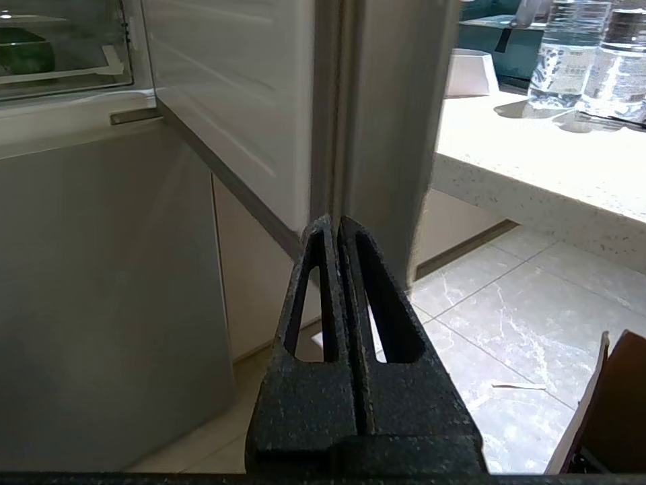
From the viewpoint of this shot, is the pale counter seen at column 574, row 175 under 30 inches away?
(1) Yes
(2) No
1
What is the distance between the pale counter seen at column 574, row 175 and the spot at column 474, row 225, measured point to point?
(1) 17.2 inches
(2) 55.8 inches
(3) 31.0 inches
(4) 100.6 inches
2
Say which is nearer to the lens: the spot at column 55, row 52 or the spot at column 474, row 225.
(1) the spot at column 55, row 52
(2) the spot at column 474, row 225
1
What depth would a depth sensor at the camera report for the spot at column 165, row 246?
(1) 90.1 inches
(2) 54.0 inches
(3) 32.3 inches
3
